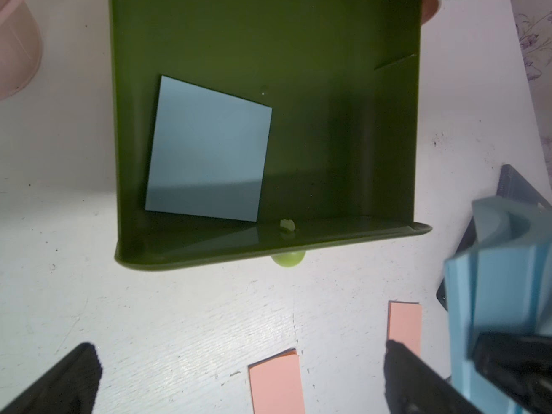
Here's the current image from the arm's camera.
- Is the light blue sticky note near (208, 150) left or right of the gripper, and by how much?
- 2.5 centimeters to the left
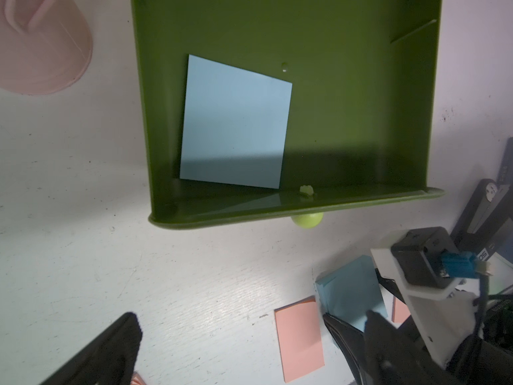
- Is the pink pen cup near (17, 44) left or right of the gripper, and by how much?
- 14.1 centimeters to the left
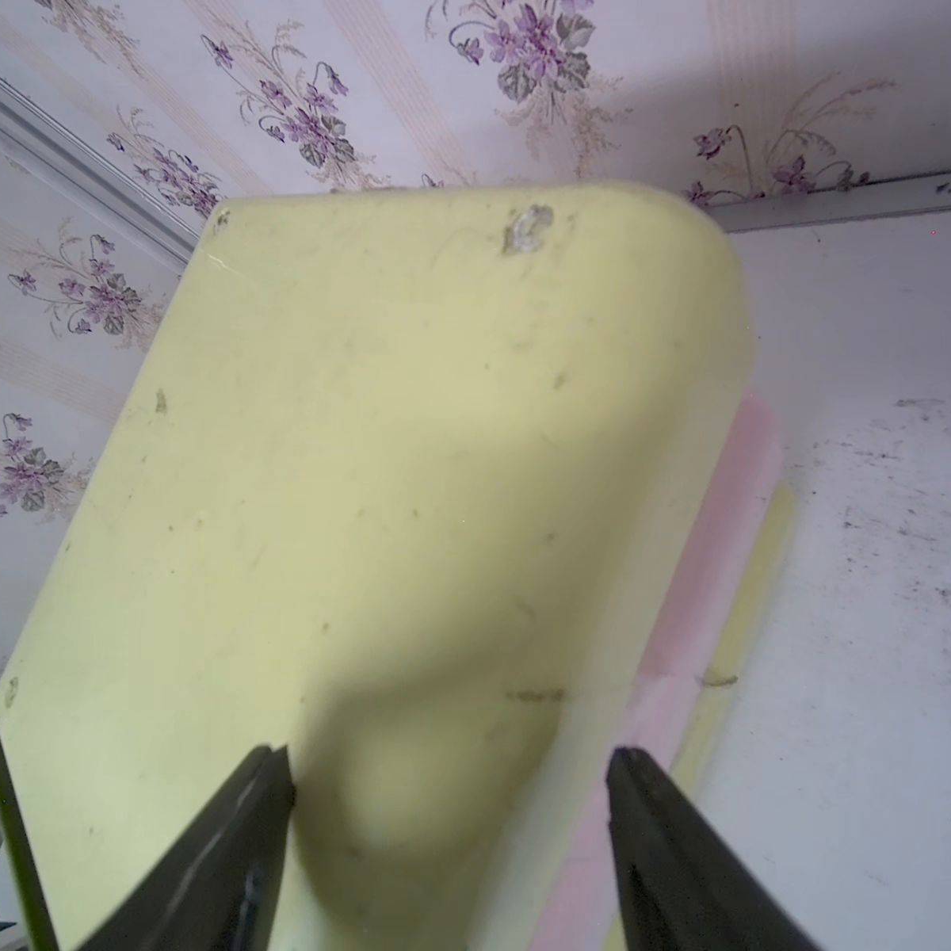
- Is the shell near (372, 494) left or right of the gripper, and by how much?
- 1.4 centimeters to the left
